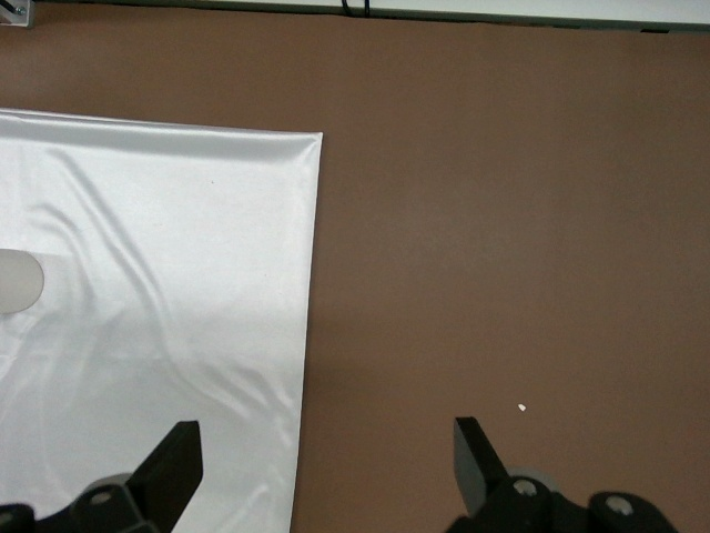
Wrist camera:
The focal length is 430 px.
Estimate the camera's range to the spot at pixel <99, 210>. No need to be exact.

I'd say 24 inches.

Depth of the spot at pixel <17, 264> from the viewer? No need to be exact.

It's 22 inches away.

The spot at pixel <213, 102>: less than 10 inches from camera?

no

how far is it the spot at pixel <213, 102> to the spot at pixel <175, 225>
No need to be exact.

Looks like 7 inches.

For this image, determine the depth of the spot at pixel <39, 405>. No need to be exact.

About 24 inches.

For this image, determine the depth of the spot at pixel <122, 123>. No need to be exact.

Its depth is about 24 inches.

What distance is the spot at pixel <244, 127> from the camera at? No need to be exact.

Somewhere near 23 inches.

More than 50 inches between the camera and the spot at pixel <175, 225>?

no

